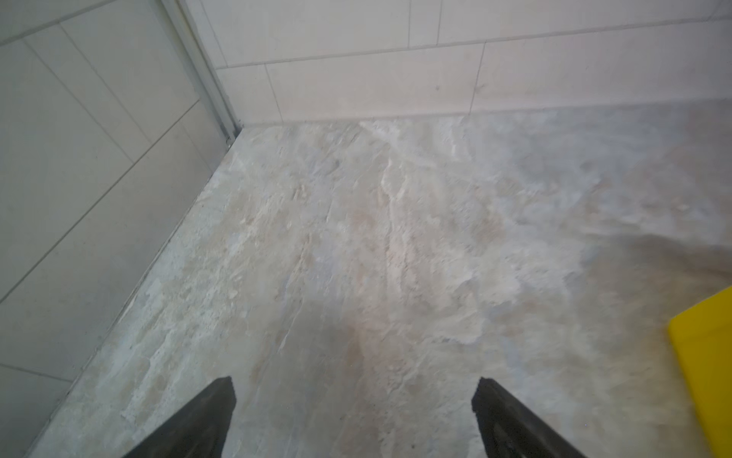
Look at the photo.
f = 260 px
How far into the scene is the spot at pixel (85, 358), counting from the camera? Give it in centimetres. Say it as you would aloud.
twenty-four centimetres
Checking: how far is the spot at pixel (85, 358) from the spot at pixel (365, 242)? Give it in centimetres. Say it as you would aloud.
twenty-eight centimetres
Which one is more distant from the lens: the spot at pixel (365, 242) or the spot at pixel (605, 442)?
the spot at pixel (365, 242)
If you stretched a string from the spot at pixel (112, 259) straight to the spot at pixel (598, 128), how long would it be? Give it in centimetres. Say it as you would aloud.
fifty-five centimetres
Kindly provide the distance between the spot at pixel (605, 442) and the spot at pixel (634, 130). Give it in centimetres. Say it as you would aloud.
thirty-one centimetres
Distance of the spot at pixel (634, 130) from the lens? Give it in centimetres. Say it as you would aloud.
twenty-eight centimetres
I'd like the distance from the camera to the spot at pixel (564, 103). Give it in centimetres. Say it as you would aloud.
thirty-four centimetres
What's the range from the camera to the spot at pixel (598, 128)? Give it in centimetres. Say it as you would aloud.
twenty-nine centimetres
